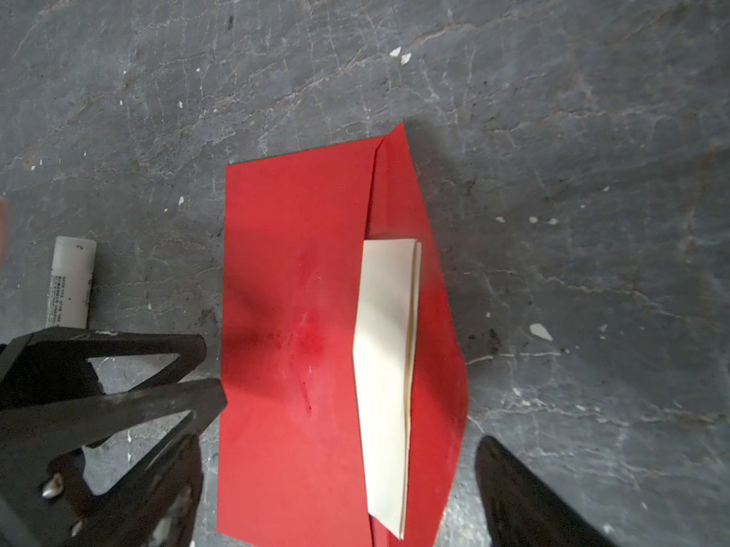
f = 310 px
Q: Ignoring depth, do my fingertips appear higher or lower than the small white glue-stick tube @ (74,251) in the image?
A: lower
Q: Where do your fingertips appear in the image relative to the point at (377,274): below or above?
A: below
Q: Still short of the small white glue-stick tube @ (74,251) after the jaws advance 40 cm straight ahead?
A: no
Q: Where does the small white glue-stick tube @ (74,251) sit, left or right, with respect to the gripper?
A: left
